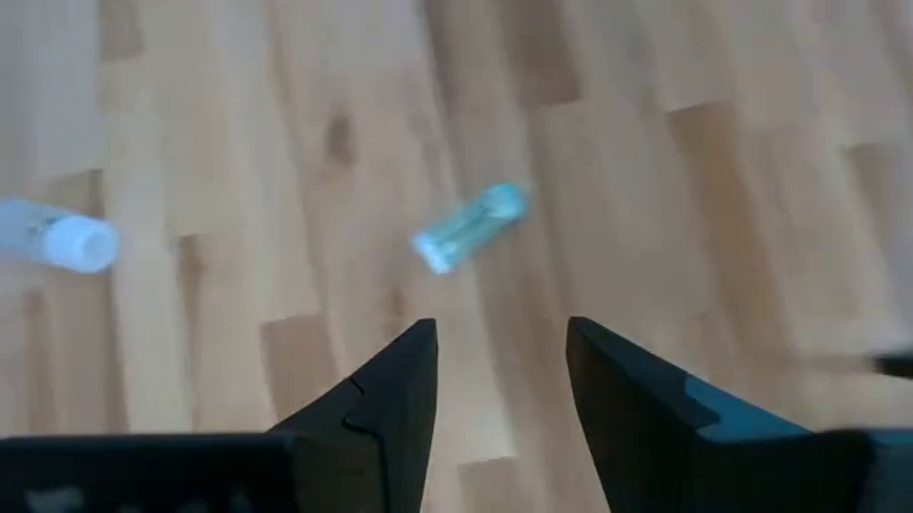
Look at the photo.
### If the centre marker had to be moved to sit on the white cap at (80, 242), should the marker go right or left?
Left.

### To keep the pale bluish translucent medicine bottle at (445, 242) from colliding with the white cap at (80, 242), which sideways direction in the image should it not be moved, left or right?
Left.

